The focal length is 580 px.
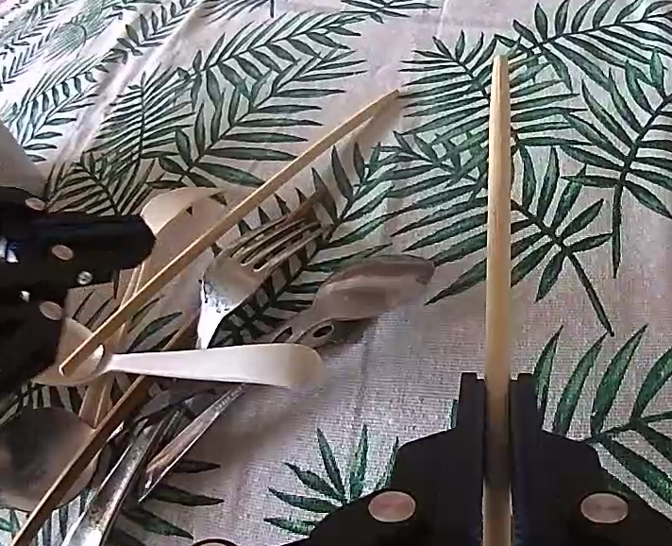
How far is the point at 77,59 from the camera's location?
442 millimetres

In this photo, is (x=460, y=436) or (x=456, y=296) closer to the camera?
(x=460, y=436)

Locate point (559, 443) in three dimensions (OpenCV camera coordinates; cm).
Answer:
(3.8, 3.1, 9.4)

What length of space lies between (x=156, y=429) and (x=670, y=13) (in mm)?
308

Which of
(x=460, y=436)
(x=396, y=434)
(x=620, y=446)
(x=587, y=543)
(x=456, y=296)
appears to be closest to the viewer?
(x=587, y=543)

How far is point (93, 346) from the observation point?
203 mm

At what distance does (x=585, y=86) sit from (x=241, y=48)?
8.42 inches

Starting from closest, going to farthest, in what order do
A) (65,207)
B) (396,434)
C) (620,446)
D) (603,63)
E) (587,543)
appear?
1. (587,543)
2. (620,446)
3. (396,434)
4. (603,63)
5. (65,207)

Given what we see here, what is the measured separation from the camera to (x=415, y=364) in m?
0.185

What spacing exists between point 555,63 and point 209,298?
0.608ft

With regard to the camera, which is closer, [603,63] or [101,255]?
[101,255]

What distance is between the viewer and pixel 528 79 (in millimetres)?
245

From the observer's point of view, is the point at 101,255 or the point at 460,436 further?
the point at 101,255

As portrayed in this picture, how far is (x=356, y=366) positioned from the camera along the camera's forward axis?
0.630ft

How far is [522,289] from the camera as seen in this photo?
18.7 cm

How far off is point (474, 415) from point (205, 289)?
0.133 meters

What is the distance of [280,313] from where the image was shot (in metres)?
0.216

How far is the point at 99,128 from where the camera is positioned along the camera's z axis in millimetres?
348

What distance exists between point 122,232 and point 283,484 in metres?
0.103

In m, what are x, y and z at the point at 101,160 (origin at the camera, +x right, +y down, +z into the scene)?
(-0.144, -0.064, 0.325)

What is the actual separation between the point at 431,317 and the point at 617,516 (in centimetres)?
12.2

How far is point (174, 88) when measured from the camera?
0.338 m

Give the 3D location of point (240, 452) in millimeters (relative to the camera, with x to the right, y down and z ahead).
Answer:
(-34, 59, 189)
